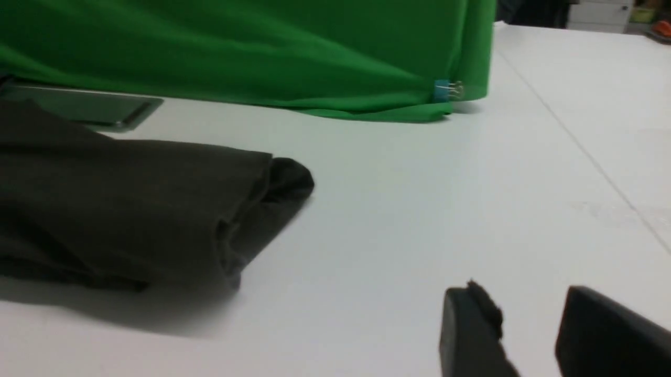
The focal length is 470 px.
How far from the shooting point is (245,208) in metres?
0.406

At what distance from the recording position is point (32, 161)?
1.450 feet

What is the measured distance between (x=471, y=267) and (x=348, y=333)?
0.125 meters

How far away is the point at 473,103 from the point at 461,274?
16.01 inches

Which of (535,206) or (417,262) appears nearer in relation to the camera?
(417,262)

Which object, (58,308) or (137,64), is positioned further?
(137,64)

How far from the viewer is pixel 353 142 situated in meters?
0.591

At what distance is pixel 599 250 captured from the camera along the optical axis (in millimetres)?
420

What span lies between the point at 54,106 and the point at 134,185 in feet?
0.966

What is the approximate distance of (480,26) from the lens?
0.629 metres

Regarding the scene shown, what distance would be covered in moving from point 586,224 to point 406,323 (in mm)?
226

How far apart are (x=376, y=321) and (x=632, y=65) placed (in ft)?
2.837

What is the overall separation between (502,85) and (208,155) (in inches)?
20.80

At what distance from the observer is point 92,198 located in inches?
14.77

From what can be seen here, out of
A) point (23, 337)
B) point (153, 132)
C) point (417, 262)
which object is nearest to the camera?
point (23, 337)

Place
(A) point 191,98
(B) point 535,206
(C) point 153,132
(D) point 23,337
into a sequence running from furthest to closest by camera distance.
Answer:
(A) point 191,98 → (C) point 153,132 → (B) point 535,206 → (D) point 23,337

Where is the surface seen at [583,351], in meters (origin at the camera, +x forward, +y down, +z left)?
(0.100, 0.032, -0.050)

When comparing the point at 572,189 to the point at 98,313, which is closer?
the point at 98,313

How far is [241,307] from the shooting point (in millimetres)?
343

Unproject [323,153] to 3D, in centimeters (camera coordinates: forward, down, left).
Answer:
(55.9, -5.2, 2.5)

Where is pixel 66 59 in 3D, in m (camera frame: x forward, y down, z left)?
(0.678, -0.196, 0.396)

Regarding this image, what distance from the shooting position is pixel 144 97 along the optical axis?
67.6cm

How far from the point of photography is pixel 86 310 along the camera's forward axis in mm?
334
